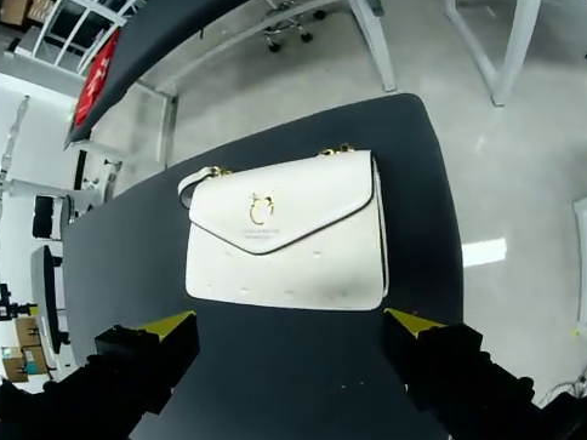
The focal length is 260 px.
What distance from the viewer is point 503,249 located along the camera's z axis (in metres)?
0.73

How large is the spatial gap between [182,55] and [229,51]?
28.59 inches

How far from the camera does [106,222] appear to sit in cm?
50.6

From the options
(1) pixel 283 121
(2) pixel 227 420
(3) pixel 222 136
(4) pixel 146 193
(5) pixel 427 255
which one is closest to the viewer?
(5) pixel 427 255

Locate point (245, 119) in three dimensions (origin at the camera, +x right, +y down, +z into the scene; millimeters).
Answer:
(-267, -567, 1351)

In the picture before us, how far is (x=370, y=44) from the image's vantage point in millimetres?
1000

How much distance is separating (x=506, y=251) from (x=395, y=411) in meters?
0.88

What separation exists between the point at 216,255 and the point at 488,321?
1.02 m

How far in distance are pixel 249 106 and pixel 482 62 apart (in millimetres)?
1271

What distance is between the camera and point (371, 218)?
0.597ft

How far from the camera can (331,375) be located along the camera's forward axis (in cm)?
23.9

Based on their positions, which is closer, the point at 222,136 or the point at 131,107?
the point at 222,136

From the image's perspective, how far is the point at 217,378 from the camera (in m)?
0.30

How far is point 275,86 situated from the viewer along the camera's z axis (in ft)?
4.24

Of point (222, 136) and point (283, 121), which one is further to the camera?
point (222, 136)

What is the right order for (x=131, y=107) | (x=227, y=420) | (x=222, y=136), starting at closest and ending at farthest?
1. (x=227, y=420)
2. (x=222, y=136)
3. (x=131, y=107)

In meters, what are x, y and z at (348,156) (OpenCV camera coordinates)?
(0.044, -0.050, 0.198)

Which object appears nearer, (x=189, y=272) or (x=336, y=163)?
(x=336, y=163)

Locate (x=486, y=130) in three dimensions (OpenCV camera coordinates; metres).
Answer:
(0.803, -0.370, 0.792)

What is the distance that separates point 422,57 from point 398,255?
119.8 centimetres

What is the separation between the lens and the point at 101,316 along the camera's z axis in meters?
0.49

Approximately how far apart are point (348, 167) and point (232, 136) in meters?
1.32

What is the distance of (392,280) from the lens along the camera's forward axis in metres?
0.23
